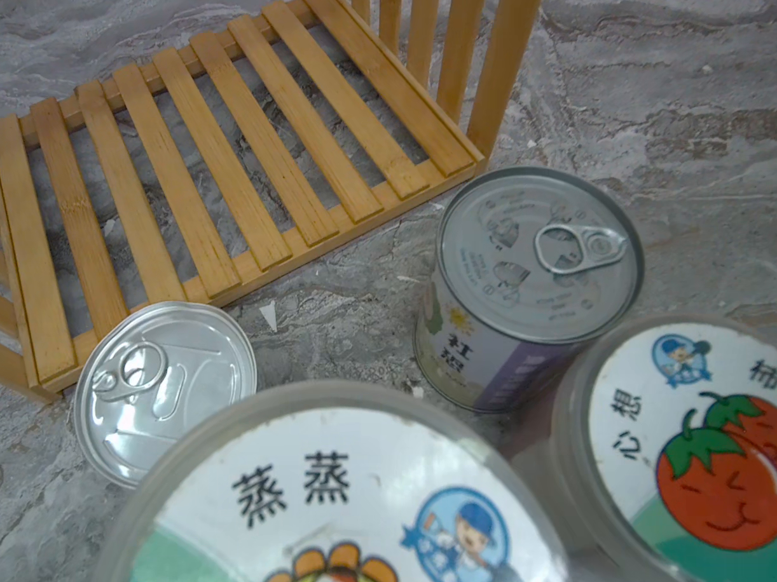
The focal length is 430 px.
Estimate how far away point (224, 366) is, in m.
0.176
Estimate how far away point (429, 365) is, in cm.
21.5
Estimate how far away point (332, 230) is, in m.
0.242
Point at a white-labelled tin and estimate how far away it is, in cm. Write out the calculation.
Location: (541, 265)
Opposite edges: (449, 206), (574, 353)
Apparent span = √((574 − 449)² + (353 − 206)²) = 193 px
Real span ≈ 7.0 cm
Depth = focal length × real span ÷ apparent span = 430 × 7.0 ÷ 193 = 15.6 cm
